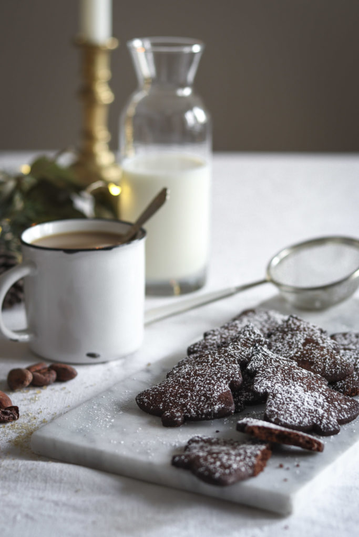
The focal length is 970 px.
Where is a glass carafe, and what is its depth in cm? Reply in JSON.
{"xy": [168, 161], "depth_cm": 76.8}
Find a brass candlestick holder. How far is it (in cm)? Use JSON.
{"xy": [95, 115], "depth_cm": 100.7}
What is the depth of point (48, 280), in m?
0.63
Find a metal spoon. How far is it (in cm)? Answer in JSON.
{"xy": [145, 215], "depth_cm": 67.8}
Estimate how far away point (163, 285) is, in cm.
76.9
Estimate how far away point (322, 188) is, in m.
1.08
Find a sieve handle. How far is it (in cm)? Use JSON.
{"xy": [194, 302], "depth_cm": 73.0}
